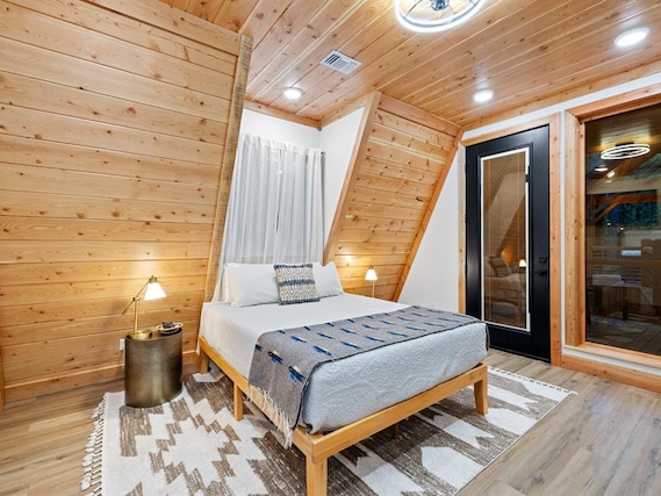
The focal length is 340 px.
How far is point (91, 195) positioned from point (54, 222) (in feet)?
0.98

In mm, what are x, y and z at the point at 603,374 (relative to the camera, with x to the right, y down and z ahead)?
(2430, 1126, 2949)

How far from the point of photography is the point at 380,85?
116 inches

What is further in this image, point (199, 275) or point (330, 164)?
point (330, 164)

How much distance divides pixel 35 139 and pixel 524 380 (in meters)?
3.99

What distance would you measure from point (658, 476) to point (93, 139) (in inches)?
147

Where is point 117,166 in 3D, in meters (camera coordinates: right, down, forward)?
(-1.43, -0.55, 2.30)

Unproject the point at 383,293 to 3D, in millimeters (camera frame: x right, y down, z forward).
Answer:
(755, 637, 4724)

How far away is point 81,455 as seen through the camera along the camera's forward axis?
6.35ft

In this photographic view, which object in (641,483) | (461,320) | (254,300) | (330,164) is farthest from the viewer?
(330,164)

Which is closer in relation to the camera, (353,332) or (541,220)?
(353,332)

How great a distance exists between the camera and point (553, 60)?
2572 millimetres

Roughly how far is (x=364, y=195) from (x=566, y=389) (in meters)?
2.52

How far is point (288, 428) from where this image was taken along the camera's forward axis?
5.27ft

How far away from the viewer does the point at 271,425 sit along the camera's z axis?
221 cm

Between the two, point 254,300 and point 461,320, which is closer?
point 461,320

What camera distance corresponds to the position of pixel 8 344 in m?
2.54

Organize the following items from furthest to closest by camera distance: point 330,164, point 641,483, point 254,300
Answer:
point 330,164, point 254,300, point 641,483

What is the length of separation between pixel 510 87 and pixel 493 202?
1.22 m

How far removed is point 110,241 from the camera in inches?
100

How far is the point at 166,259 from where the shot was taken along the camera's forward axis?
285 cm

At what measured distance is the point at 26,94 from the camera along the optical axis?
1.90 meters

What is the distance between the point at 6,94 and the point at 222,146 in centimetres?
117
